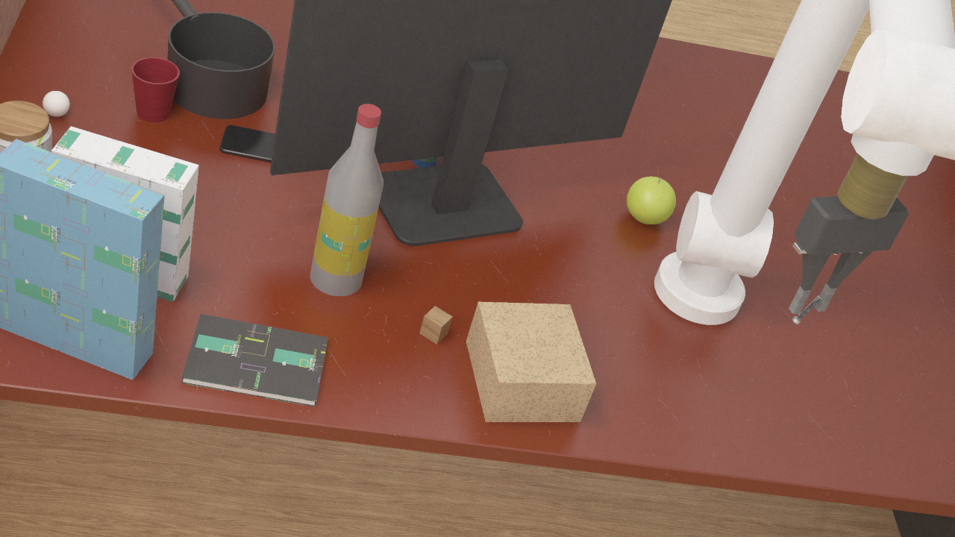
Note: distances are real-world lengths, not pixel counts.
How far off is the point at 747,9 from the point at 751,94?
203.5 cm

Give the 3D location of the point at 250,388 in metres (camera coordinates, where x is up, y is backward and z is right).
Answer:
(-0.155, -1.637, -0.294)

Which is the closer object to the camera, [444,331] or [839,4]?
[839,4]

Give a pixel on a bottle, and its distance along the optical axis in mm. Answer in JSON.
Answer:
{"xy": [349, 211], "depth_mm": 1707}

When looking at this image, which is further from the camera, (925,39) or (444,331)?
(444,331)

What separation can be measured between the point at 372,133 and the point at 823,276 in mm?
862

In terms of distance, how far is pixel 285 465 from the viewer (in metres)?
2.52

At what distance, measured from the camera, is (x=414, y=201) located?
6.541ft

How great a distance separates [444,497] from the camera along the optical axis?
254.6cm

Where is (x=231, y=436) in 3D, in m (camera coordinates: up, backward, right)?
(-0.338, -2.541, -0.493)

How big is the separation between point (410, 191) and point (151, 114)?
1.395 feet

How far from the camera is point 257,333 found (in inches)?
67.35

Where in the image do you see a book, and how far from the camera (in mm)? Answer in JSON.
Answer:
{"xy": [256, 360], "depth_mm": 1674}

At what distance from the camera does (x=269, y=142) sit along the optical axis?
202.4 cm

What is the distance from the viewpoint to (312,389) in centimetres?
165.8

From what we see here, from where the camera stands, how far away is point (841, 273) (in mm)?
1414

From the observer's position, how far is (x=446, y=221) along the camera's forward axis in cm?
197.3

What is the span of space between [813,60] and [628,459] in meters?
0.58

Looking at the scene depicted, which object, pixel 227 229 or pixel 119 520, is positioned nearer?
pixel 227 229
